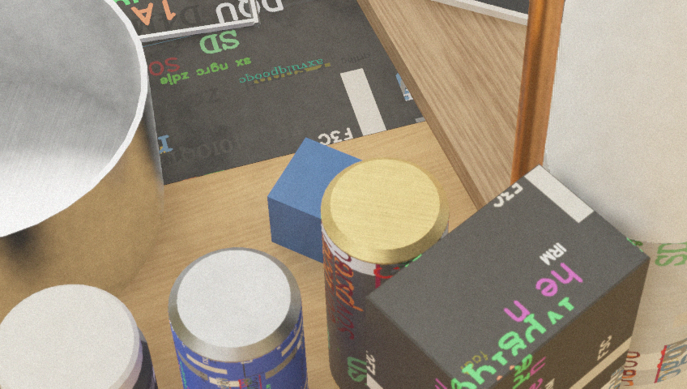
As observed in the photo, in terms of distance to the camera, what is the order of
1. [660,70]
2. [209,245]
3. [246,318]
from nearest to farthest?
[660,70] < [246,318] < [209,245]

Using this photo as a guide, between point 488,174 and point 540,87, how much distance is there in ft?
0.49

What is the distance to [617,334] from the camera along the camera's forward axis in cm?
65.3

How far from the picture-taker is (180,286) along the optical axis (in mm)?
662

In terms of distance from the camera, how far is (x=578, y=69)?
1.958 feet

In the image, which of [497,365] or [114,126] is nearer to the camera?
[497,365]

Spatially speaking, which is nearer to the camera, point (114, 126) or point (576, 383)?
point (576, 383)

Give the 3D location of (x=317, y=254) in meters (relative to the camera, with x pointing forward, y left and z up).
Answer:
(0.821, 0.013, -0.029)

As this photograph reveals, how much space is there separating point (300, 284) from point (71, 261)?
118 millimetres

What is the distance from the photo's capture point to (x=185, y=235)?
83.7cm

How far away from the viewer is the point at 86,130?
87.0 centimetres

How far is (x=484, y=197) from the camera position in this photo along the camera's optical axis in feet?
2.71

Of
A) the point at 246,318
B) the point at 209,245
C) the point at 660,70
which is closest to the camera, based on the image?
the point at 660,70

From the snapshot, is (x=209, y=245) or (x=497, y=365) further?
(x=209, y=245)

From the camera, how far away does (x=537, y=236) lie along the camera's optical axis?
0.63m

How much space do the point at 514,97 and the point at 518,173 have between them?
12.7 centimetres

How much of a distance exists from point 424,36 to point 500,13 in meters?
0.04

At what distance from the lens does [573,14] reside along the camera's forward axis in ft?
1.98

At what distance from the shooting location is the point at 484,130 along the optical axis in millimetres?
848

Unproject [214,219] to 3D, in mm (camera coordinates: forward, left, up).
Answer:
(842, 65, -13)

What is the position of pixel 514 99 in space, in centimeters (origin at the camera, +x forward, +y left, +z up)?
(86.0, -8.8, 4.9)

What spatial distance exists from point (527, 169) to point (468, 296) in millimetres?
138

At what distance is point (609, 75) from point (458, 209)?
0.26 m
